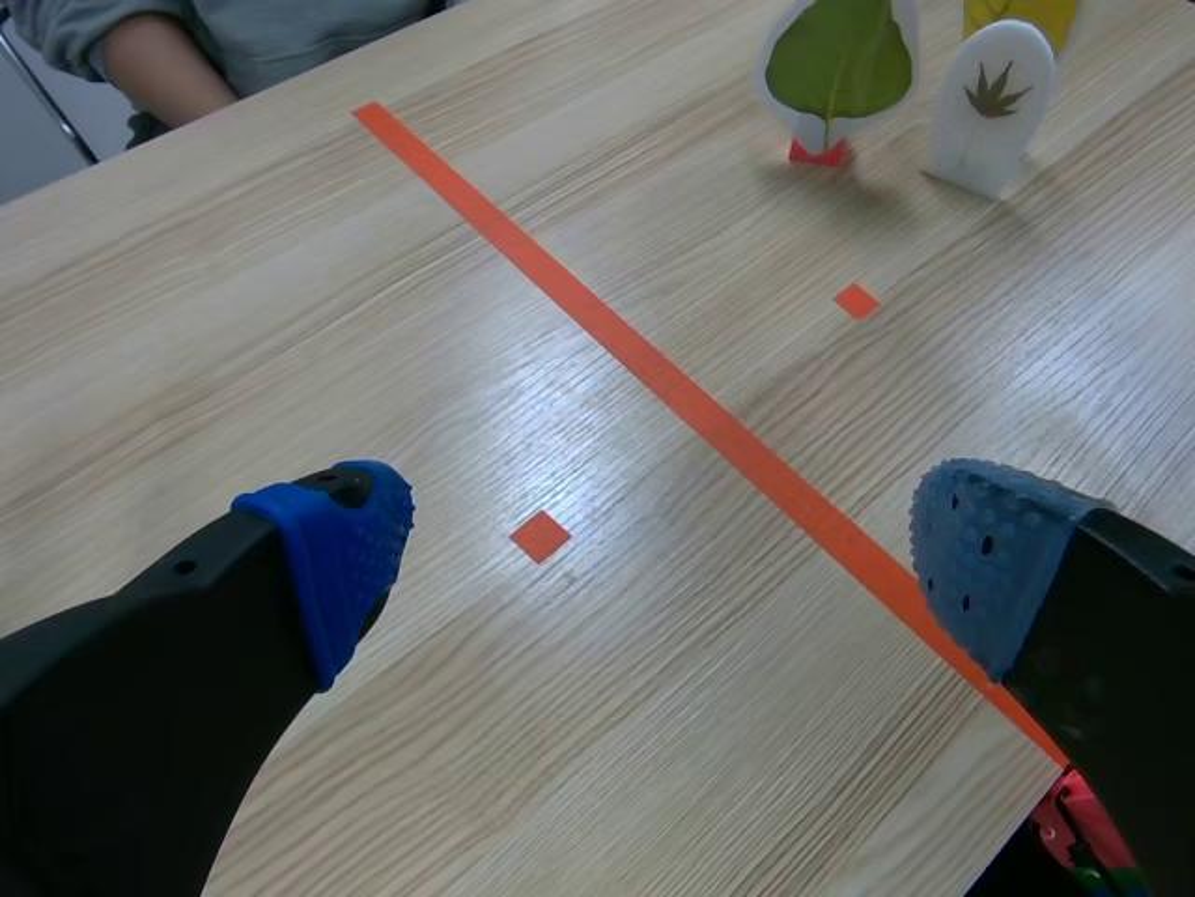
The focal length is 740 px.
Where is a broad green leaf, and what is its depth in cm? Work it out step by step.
Position in the image: (841, 64)
Endpoints: (767, 77), (904, 41)
Size in the image = √((904 - 767)² + (77 - 41)²) = 142 px
Real size ≈ 7.3 cm
Depth = focal length · real size / size in the image = 740 · 7.3 / 142 = 38.0 cm
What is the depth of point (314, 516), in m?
0.092
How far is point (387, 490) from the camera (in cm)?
10.9
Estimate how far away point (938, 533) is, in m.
0.108
